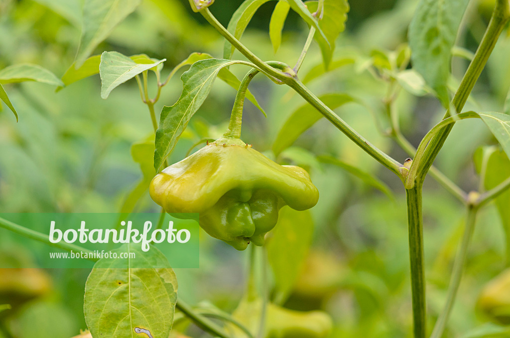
1. Work out how far the pepper stem near 242,93 is from the camera's viewpoint. Answer in millimetres. A rough figure will do. Write numbers in words.
two hundred fifty-nine millimetres
2. Which of these two is further from the camera: the bishop's crown pepper near 233,191, the point at 425,66?
the bishop's crown pepper near 233,191
3. From where this photo was taken, how far away is the sunlit leaf near 187,104? Answer in millimetres. A rough figure will do. Write numbers in words.
two hundred forty-six millimetres
4. depth of the point at 298,193
Answer in millimetres. A rough figure will do. Write numbers in words.
two hundred fifty-six millimetres
5. What is the distance between the bishop's crown pepper near 233,191 and the sunlit leaf near 187,104, measured point to point? Answer in millimetres. A rough figure will do. Write numbers in words.
thirty-seven millimetres
